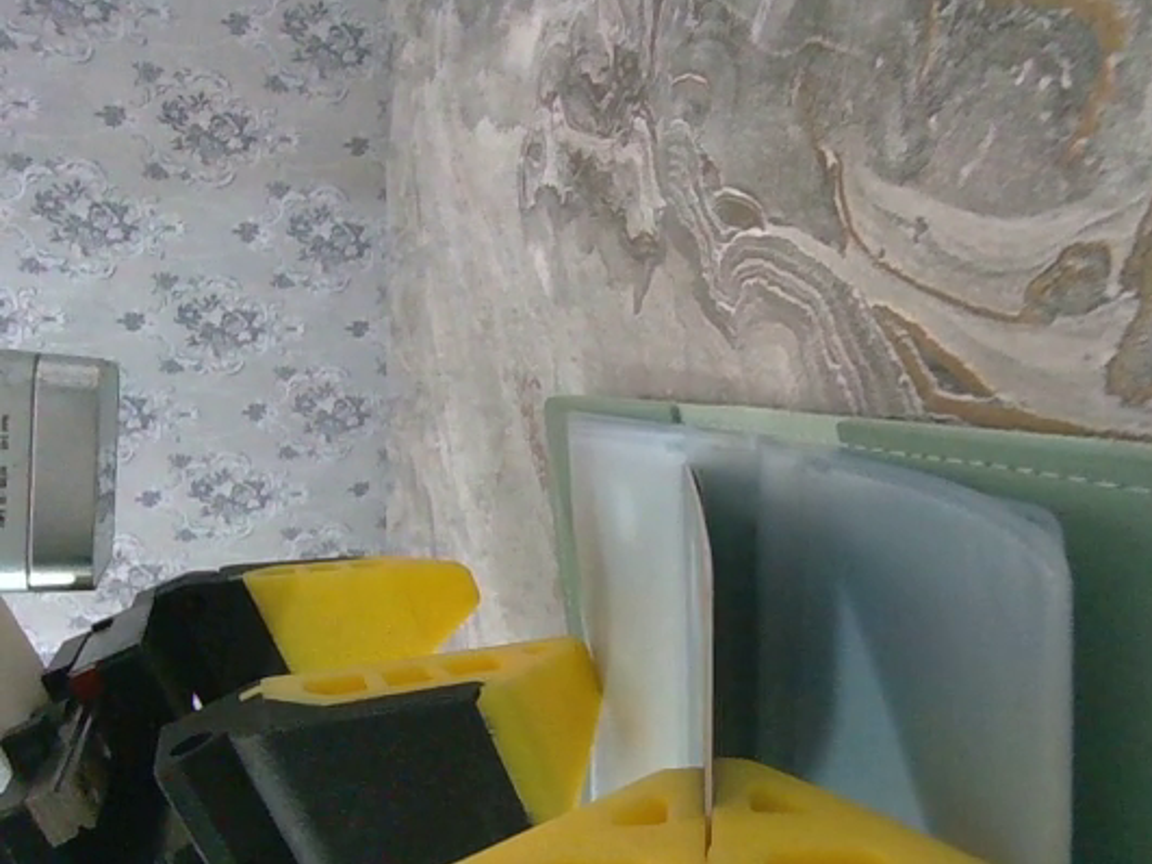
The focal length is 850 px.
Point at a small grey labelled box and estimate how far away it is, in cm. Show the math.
Location: (59, 400)
Opposite edges: (59, 357), (59, 589)
Apparent span = 589 − 357 = 232 px
Real span ≈ 4.1 cm
Depth = focal length × real span / apparent span = 850 × 4.1 / 232 = 15.0 cm
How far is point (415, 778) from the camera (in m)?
0.136
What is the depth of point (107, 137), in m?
0.475
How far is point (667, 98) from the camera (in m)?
0.153
